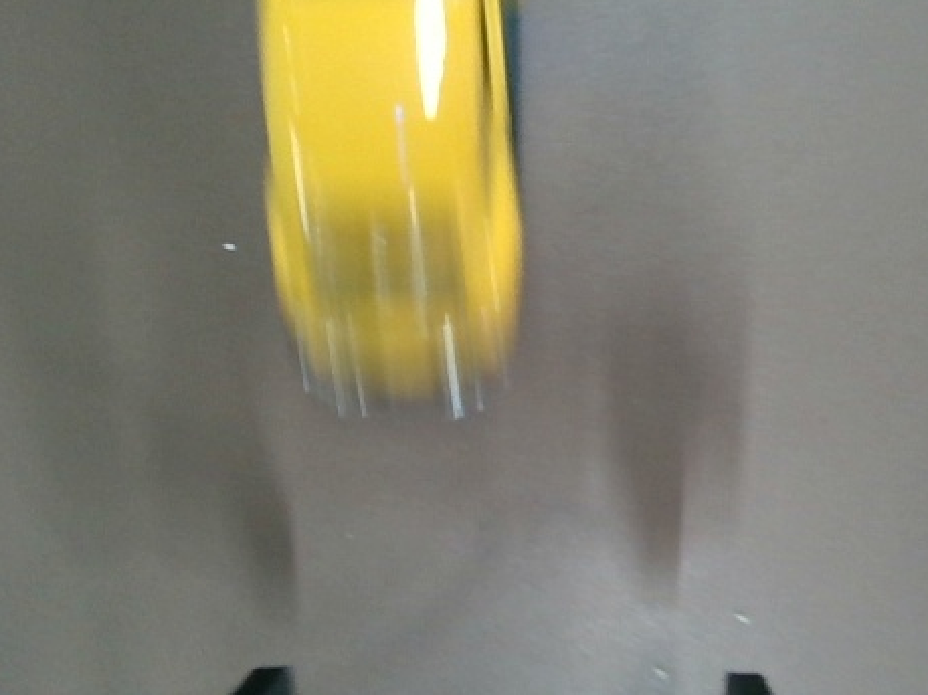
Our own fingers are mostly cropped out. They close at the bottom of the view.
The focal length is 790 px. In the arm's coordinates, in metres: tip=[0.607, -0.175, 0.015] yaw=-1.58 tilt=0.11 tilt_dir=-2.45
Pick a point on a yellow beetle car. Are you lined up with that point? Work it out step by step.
Yellow beetle car: at (389, 17)
Going straight down, the gripper lands at: (514, 660)
Offset right in the image: about -0.015 m
Offset up in the image: about 0.123 m
Image right, in the arm's axes = (cos(yaw), sin(yaw)) = (cos(-1.58), sin(-1.58)) = (-0.009, -1.000)
Image up, in the arm's axes = (-sin(yaw), cos(yaw)) = (1.000, -0.009)
Move = offset right * image right + offset up * image up = -0.015 * (-0.009, -1.000) + 0.123 * (1.000, -0.009) = (0.123, 0.014) m
Goal = tip + move = (0.607, -0.175) + (0.123, 0.014) = (0.730, -0.161) m
Distance to move = sqrt(0.123^2 + 0.014^2) = 0.124 m
Lined up (within 0.02 m)? 0.124 >= 0.02, so no
